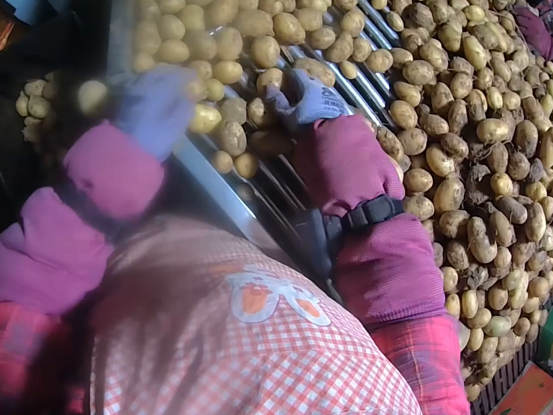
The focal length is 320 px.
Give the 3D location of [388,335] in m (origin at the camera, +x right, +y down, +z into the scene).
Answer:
(0.103, 0.107, 0.247)

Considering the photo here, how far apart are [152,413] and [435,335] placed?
224mm

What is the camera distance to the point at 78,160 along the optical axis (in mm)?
230

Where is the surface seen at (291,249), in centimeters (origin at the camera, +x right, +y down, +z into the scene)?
(2.1, 5.3, 40.9)

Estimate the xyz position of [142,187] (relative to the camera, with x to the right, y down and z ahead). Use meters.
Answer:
(-0.120, -0.018, 0.268)

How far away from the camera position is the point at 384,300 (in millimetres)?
268

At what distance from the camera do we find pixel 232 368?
0.417 feet

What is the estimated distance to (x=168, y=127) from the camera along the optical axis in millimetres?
286

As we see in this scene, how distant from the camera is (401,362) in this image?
216 millimetres

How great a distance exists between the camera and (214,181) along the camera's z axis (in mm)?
373

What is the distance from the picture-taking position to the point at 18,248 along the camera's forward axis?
0.195 meters

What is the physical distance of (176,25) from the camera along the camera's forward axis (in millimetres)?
358

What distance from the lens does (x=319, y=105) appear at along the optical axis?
1.175 feet

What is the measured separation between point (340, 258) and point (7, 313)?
0.304 meters
